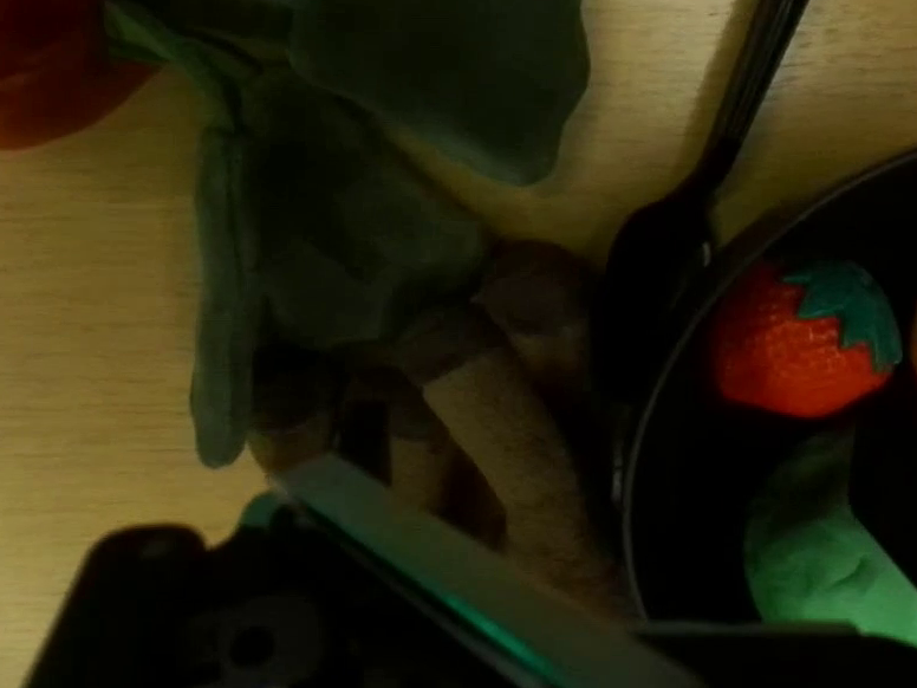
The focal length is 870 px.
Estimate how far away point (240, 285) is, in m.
0.193
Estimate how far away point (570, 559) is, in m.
0.236
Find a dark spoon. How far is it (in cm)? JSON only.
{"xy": [665, 239], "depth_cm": 23.8}
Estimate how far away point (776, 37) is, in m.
0.221
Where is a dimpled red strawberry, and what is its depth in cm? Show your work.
Position in the image: (802, 325)
Endpoints: (709, 339), (899, 339)
Size in pixels = 899 − 709 = 190 px
Real size ≈ 4.4 cm
Distance from the camera = focal length × real size / size in pixels = 870 × 4.4 / 190 = 20.1 cm
